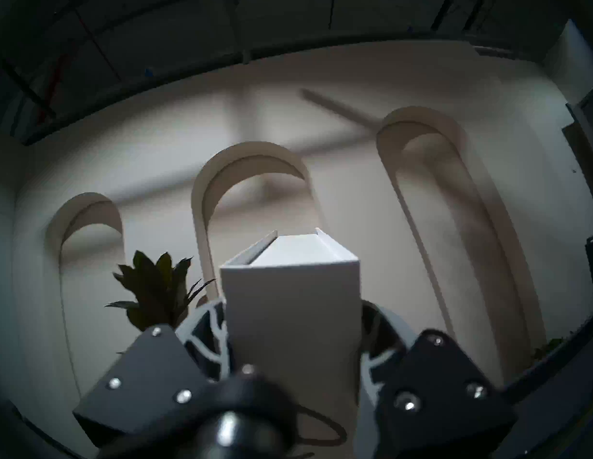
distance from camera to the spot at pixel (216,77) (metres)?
1.754
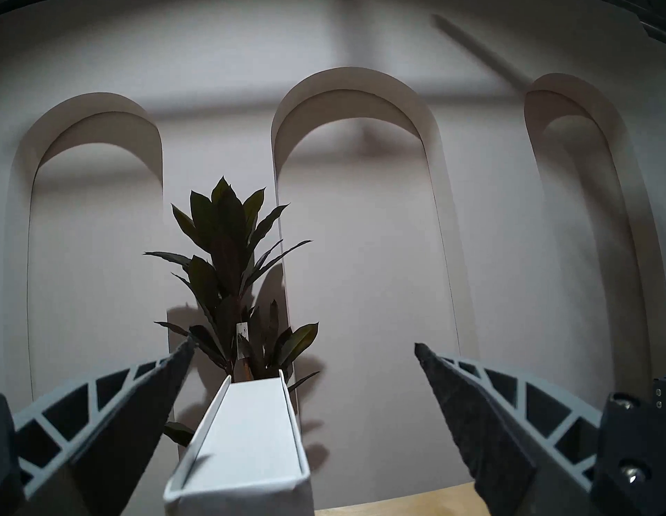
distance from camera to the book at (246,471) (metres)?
0.090
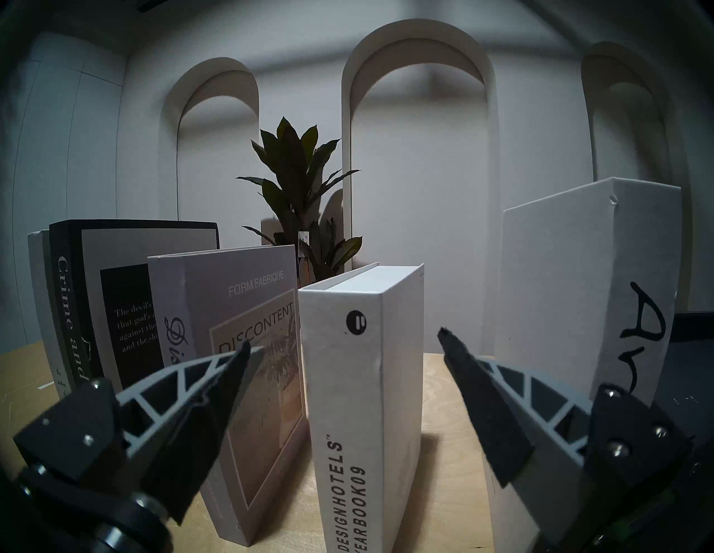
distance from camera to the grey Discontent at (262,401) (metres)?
0.226
